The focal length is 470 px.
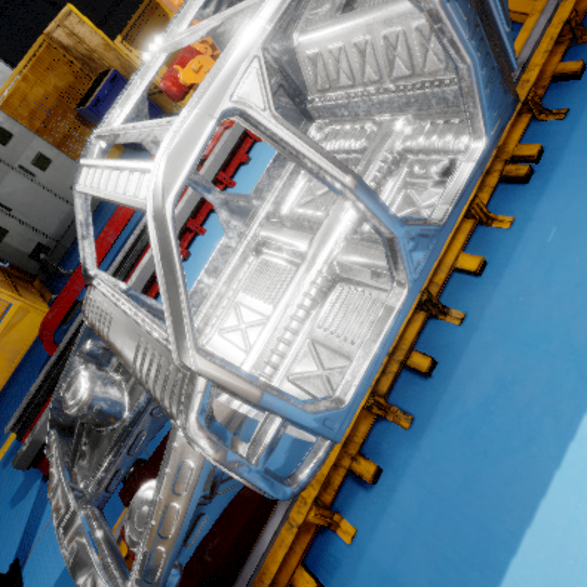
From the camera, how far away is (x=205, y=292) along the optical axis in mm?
3663

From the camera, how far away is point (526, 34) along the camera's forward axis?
10.2 feet

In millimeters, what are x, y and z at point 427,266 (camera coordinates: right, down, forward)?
(657, -144, 2345)

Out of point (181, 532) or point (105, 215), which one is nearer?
point (181, 532)

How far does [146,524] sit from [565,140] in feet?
9.82

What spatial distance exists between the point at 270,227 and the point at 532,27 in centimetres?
227

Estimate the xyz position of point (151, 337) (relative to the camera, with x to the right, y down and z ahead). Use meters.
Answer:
(-0.65, 0.19, 2.19)

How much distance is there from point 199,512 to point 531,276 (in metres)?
2.11

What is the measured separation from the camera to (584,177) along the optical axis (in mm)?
2630

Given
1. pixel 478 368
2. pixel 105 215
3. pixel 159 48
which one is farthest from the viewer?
pixel 105 215

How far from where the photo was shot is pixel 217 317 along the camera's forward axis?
3679 millimetres

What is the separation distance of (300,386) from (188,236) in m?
3.03

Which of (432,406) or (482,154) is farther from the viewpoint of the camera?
(432,406)

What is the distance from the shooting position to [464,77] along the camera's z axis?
2262 millimetres

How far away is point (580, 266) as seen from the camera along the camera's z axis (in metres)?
2.43

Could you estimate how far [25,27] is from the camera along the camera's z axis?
37.5 feet

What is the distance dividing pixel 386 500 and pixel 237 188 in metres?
3.71

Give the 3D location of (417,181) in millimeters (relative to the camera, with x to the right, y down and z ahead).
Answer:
(782, -720, 2984)

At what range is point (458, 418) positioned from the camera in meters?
2.49

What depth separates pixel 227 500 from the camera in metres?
2.53

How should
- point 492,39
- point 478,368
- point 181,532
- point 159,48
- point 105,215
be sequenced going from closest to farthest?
point 181,532 < point 492,39 < point 478,368 < point 159,48 < point 105,215

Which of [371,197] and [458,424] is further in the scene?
[458,424]

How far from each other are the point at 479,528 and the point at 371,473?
57cm
